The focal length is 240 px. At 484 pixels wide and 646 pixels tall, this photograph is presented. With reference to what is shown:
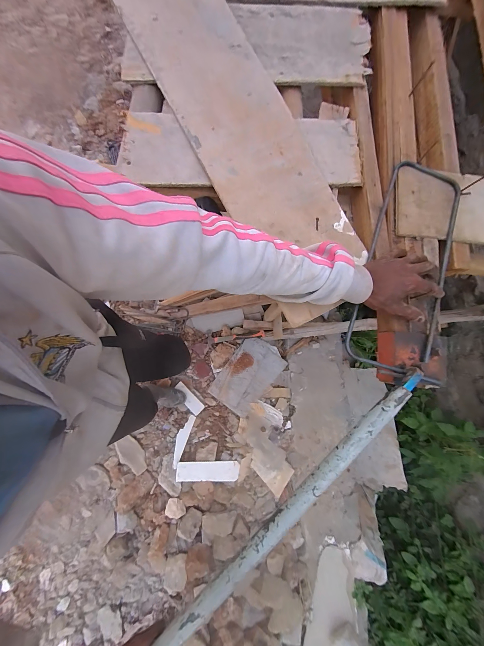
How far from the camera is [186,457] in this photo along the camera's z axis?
129.9cm

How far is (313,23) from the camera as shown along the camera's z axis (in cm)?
54.1

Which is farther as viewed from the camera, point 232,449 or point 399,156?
point 232,449

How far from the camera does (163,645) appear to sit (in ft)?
1.194

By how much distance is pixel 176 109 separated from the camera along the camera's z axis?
47.5 centimetres

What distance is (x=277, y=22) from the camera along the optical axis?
537 mm

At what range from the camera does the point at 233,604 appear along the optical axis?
3.763 ft

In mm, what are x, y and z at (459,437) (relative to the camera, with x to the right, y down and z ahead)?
(1032, 544, 1150)

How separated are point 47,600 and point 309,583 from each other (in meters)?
1.312

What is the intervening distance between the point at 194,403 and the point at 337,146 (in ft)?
4.195

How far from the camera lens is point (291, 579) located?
1204 millimetres

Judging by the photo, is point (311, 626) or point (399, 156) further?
point (311, 626)

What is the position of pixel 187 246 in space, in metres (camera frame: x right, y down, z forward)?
(-0.053, -0.074, 0.234)

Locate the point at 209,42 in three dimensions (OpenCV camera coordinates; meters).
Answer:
(-0.063, -0.540, 0.468)

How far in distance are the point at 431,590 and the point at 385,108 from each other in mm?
2030

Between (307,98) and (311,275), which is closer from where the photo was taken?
(311,275)

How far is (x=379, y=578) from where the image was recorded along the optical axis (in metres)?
1.226

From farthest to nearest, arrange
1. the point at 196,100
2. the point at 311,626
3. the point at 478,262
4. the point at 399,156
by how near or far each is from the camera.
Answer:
1. the point at 311,626
2. the point at 478,262
3. the point at 399,156
4. the point at 196,100

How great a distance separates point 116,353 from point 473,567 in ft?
6.358

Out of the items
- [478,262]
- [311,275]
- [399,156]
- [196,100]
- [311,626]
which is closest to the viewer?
[311,275]

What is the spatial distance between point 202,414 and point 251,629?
3.156 ft

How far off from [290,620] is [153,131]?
6.143 ft

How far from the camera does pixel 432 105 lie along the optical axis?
21.68 inches
